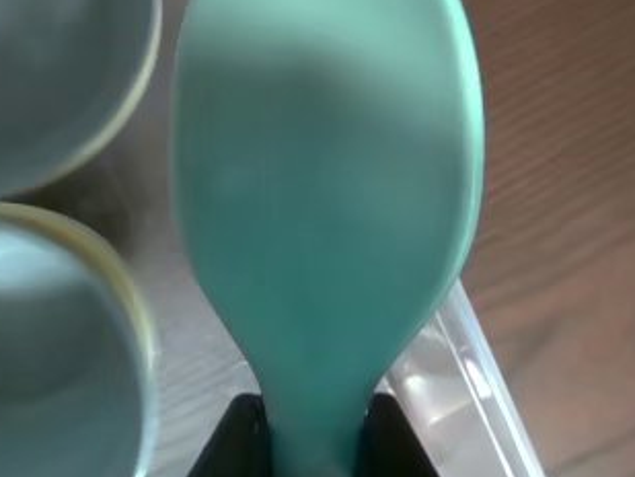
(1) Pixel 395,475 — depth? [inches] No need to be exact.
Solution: Looks like 3 inches.
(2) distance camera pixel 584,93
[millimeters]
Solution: Its depth is about 287 millimeters.
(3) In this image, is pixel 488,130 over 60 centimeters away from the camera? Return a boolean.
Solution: false
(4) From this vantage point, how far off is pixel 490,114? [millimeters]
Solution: 278 millimeters or so.
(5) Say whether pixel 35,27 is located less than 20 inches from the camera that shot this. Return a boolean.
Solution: true
